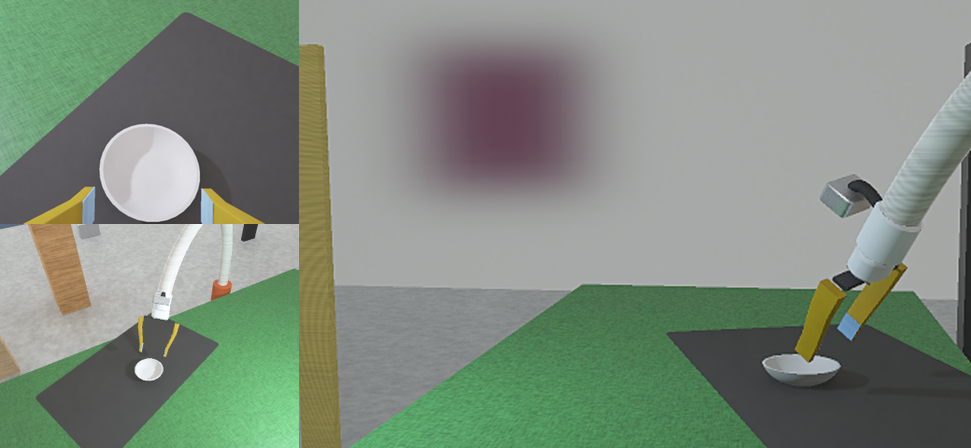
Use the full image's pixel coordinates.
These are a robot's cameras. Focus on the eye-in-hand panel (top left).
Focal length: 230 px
The direct distance between the point at (x=290, y=66) and the bowl at (x=149, y=172) works out to three hundred seven millimetres.
The point at (x=111, y=167) and the point at (x=170, y=2) are three hundred forty-seven millimetres apart.
Of the bowl at (x=149, y=172) and the point at (x=290, y=66), the shallower in depth is the bowl at (x=149, y=172).
From where the picture was taken, the point at (x=89, y=111) is about two hundred sixty-five millimetres away.
From the camera's viewpoint, the farther of the point at (x=292, y=79) and the point at (x=170, y=2) is the point at (x=170, y=2).
The camera sees the point at (x=45, y=12) at a depth of three hundred fifty-eight millimetres.
Ranking the point at (x=59, y=33) and the point at (x=111, y=167) by depth, the farther comes out as the point at (x=59, y=33).
Going straight from the point at (x=45, y=12) to the point at (x=59, y=33) covers fifty-eight millimetres.
